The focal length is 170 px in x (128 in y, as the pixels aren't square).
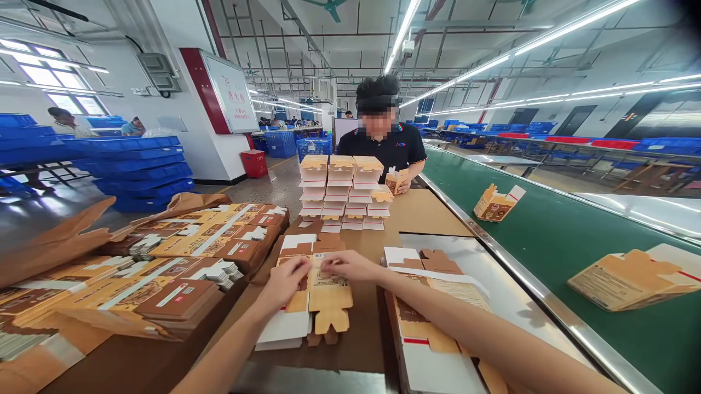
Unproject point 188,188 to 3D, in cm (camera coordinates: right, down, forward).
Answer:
(-193.4, -15.7, 206.4)

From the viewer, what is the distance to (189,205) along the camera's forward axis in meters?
0.585

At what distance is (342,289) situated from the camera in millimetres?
300

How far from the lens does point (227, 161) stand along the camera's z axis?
7.564 feet

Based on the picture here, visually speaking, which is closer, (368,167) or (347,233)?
(368,167)

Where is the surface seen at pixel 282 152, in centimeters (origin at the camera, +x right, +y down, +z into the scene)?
(-146.5, -136.9, 387.8)

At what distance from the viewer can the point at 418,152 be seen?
99.8 cm

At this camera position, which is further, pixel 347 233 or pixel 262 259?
pixel 347 233

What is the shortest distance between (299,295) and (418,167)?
955mm

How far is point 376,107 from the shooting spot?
77.4 cm

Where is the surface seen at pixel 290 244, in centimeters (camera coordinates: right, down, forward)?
(-13.1, 14.4, 39.6)

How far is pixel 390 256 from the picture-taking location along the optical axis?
0.359 metres

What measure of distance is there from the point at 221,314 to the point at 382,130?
979mm

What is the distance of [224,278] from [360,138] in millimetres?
936

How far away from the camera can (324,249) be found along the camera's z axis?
390 mm

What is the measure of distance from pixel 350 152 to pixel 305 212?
59.2cm

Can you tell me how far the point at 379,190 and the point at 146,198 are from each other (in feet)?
8.803

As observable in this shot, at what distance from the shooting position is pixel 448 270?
1.075 feet

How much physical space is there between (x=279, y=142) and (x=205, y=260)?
4.138 metres

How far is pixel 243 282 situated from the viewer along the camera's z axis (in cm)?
38.0
